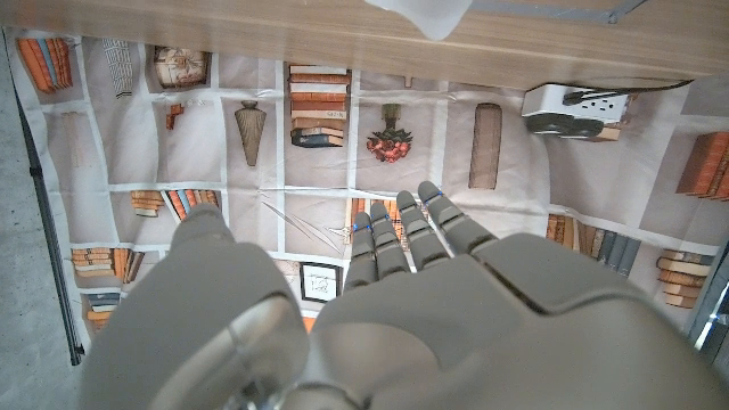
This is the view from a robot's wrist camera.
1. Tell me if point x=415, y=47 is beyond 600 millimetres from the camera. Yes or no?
no
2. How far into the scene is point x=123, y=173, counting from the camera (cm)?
66.1 centimetres
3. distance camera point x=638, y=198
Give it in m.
0.482 metres
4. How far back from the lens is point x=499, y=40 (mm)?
328 millimetres
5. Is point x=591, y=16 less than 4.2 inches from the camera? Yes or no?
no
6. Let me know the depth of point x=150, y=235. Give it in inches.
26.3 inches
